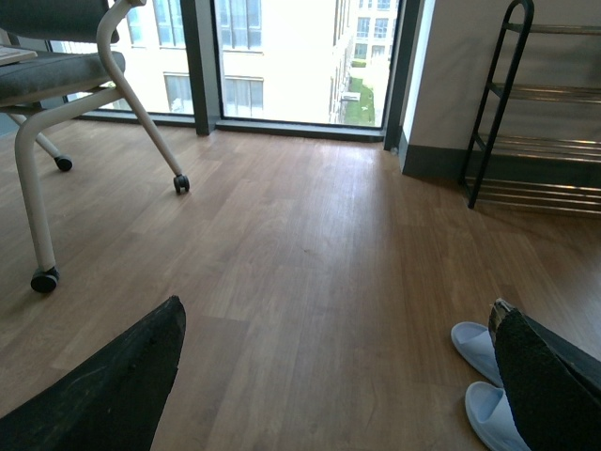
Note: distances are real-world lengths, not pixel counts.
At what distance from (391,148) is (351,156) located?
7.30 inches

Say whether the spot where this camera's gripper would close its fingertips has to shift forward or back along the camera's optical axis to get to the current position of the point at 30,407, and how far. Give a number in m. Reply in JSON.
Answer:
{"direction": "back", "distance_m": 0.040}

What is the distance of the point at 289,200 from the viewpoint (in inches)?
47.04

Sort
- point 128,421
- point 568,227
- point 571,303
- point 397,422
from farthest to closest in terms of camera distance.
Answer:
1. point 568,227
2. point 571,303
3. point 397,422
4. point 128,421

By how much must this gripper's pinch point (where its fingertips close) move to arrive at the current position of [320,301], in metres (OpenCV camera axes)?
(0.035, 0.128, 0.697)

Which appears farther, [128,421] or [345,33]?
[345,33]

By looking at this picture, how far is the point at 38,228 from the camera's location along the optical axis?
0.78 meters

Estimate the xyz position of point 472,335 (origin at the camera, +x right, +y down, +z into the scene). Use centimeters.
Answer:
(31.3, 19.0, 67.6)

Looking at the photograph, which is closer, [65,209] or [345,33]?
[65,209]

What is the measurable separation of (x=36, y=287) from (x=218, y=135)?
1.13m

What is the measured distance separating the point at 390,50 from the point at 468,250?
103.1cm

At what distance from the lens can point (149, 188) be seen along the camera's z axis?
49.36 inches

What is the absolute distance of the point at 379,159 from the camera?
5.006ft

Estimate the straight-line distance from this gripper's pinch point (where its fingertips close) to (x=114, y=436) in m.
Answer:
0.06

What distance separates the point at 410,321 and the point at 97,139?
1.56 metres

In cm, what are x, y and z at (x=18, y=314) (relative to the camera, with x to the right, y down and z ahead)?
(-57.1, 16.9, 75.2)

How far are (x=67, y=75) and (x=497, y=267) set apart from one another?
1067 millimetres

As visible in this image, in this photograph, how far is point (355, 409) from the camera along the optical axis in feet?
1.95

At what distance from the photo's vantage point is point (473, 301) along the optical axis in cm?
79.8

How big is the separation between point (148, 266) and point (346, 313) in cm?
47.8

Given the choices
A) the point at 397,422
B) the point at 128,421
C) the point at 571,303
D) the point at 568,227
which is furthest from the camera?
the point at 568,227

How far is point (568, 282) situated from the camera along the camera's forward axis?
2.796 ft

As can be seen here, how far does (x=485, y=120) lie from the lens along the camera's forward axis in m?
1.19

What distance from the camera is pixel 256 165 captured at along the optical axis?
1.44 meters

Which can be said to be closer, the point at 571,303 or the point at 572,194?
the point at 571,303

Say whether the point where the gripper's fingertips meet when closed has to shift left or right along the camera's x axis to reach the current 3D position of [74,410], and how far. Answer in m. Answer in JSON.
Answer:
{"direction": "left", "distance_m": 0.046}

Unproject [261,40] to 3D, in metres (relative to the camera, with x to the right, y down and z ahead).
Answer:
(-0.170, -0.840, 1.650)
